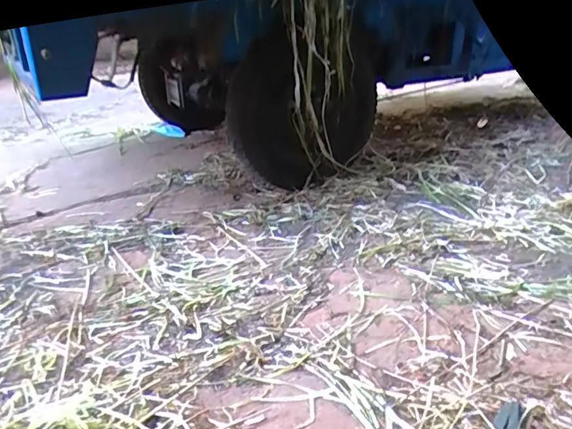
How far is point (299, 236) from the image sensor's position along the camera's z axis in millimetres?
1369

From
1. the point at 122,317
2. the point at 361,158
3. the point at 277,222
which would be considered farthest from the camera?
the point at 361,158

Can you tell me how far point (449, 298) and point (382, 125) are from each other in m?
1.508

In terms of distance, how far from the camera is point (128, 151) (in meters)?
2.187

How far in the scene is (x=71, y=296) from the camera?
1.134 metres

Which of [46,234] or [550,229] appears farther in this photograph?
[46,234]

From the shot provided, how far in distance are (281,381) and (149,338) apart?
284 millimetres

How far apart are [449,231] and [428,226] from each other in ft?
0.171

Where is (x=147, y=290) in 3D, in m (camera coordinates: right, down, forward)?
(-0.308, 0.171, 1.137)

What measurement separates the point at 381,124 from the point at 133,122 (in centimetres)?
120.3

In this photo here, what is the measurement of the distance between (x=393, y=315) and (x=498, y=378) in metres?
0.232

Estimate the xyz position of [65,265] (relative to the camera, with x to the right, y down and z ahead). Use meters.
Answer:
(-0.559, 0.129, 1.292)

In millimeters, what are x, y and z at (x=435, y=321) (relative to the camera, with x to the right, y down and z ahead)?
(292, 209, 995)

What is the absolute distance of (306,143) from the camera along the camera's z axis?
1.590 m

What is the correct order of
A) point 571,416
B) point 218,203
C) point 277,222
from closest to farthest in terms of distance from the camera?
point 571,416 → point 277,222 → point 218,203

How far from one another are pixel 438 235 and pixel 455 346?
41.9cm

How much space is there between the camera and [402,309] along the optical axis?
103.3cm

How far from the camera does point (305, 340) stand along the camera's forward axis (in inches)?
37.36

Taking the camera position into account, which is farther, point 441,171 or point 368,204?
point 441,171

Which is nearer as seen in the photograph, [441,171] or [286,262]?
[286,262]

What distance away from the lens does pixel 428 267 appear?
1170mm

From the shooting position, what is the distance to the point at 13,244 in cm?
142.8

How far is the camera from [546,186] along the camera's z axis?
5.182 ft
